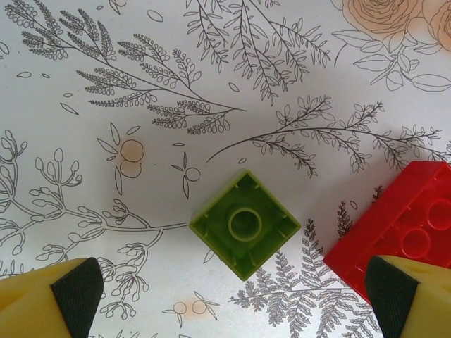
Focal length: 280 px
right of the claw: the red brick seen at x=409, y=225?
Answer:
Yes.
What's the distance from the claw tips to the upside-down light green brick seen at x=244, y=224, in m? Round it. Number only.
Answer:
0.03
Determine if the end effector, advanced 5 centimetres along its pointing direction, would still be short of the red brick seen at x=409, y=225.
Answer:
No.
